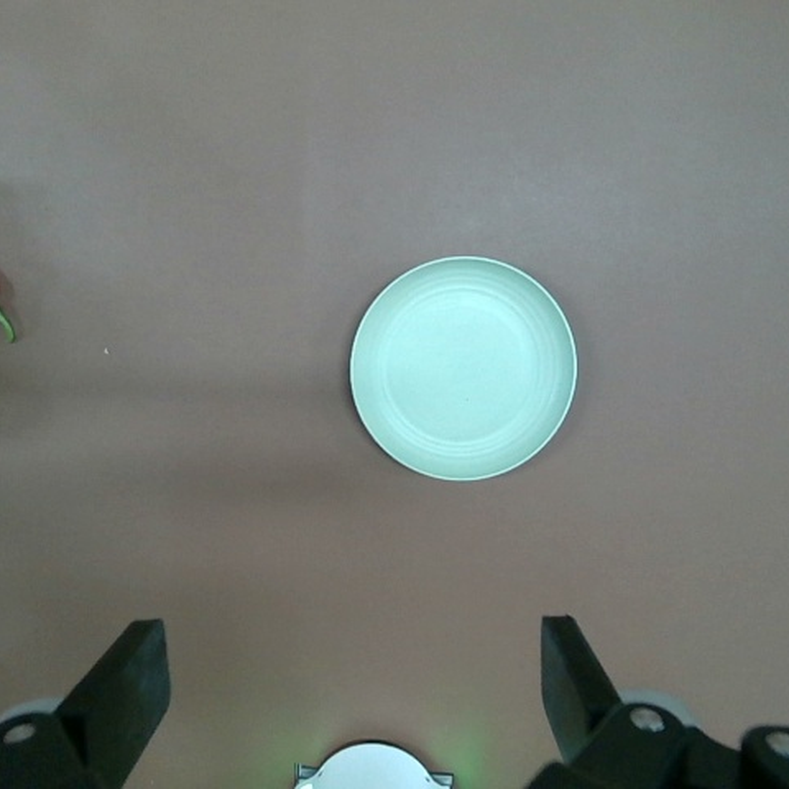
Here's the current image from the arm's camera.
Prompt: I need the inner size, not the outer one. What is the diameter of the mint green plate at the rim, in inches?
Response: 8.1 inches

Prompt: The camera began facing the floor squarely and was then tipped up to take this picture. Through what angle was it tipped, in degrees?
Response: 10°

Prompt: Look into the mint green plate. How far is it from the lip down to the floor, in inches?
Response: 0.6 inches

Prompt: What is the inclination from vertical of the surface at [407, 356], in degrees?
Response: 87°

